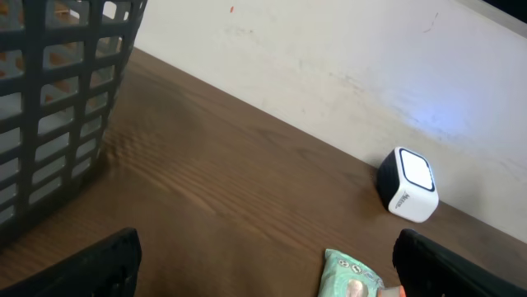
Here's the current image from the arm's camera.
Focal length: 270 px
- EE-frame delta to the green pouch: right 9.1 centimeters, then down 17.9 centimeters, then forward 12.2 centimeters
